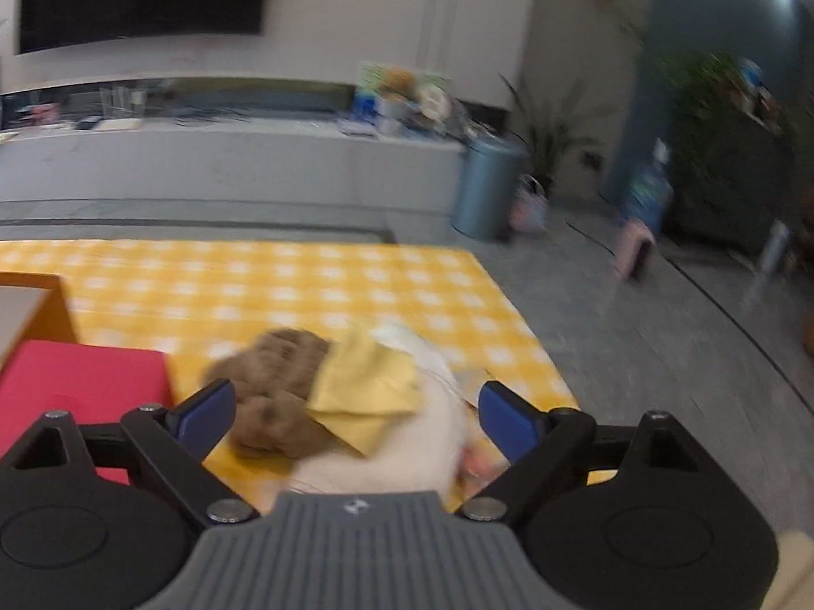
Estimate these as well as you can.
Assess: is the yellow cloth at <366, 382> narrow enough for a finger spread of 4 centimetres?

no

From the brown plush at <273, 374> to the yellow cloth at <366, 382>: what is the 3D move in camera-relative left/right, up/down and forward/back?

right by 7.6 centimetres, down by 0.4 centimetres, back by 0.7 centimetres

